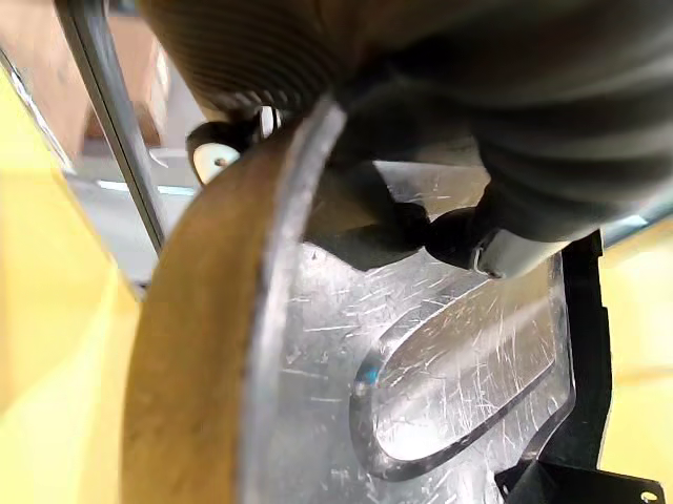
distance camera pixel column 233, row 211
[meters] 0.062 m
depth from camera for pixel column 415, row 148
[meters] 0.072 m
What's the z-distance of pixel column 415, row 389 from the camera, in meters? 0.133 m
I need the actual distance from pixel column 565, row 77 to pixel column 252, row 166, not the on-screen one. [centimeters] 5.4 cm
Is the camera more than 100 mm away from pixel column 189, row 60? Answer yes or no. no
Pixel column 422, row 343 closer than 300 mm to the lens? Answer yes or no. yes
